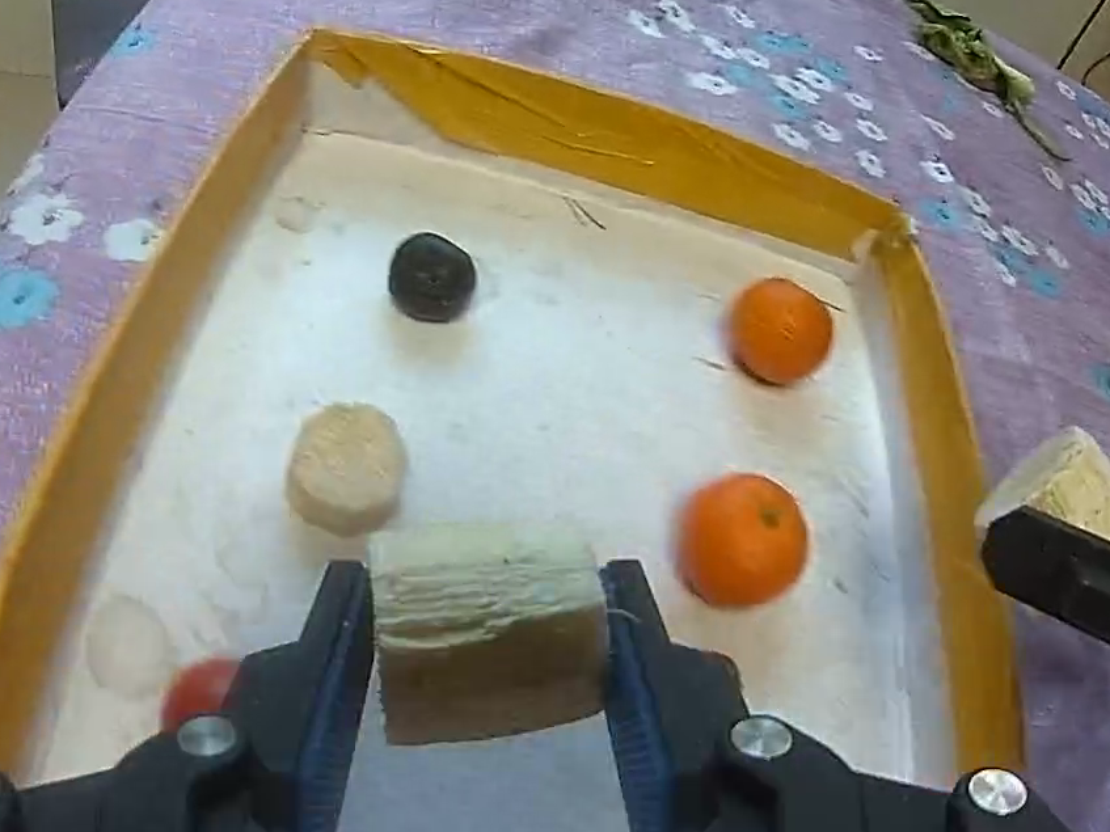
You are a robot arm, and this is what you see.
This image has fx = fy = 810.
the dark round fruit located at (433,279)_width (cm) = 2.6
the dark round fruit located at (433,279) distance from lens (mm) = 228
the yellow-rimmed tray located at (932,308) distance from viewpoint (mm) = 242
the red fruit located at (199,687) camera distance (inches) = 5.5
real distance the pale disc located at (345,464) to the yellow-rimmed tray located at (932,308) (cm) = 19.8
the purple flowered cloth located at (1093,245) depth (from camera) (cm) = 40.3
